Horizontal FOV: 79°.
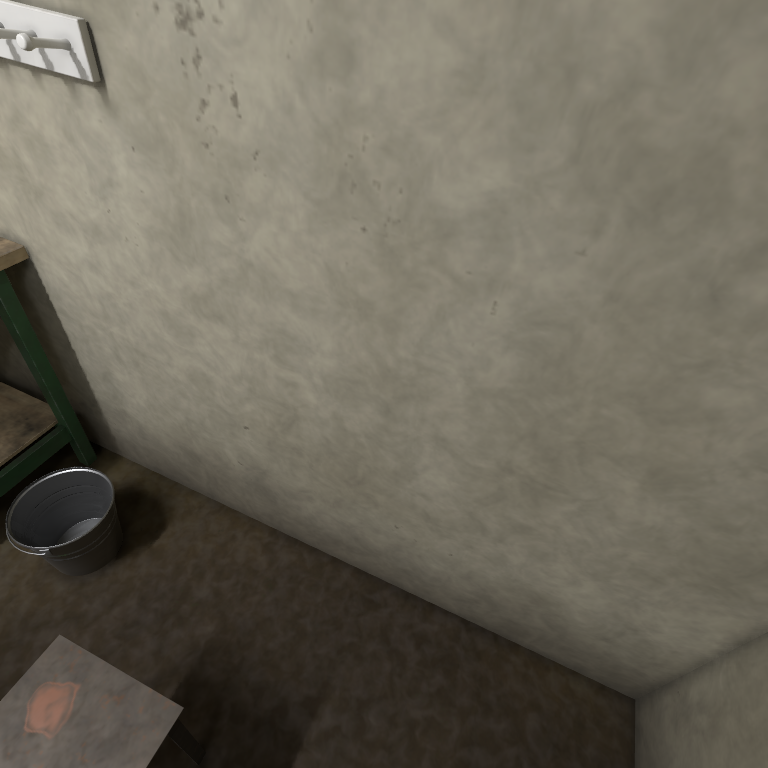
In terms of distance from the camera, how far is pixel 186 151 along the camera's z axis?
0.857 meters

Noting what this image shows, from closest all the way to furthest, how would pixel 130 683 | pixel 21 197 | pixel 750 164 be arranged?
pixel 750 164 < pixel 130 683 < pixel 21 197

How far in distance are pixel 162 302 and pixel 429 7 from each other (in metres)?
0.873

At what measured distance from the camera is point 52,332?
1459mm

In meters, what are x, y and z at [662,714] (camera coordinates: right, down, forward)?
(0.766, 0.910, 1.286)

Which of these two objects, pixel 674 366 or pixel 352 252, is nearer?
pixel 674 366

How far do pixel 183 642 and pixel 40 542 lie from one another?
565 millimetres

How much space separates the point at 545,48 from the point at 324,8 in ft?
0.987

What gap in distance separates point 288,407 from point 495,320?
0.620 meters

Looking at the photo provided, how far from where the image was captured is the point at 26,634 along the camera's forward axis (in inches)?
54.07

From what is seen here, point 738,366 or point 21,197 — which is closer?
point 738,366

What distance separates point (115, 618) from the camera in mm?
1432

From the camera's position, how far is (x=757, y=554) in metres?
0.912

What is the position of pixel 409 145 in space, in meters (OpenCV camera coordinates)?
(0.038, -0.356, 0.697)

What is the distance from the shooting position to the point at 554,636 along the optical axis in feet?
4.595

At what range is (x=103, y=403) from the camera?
1.625 metres

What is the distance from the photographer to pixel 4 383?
186.0 cm

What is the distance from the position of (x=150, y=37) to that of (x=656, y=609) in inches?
61.55

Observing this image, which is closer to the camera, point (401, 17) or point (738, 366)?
point (401, 17)

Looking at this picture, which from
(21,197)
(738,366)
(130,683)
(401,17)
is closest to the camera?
(401,17)

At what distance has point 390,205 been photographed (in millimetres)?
766

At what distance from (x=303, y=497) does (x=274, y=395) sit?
1.401 ft

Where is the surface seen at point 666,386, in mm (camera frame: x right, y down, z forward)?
(467, 4, 772)
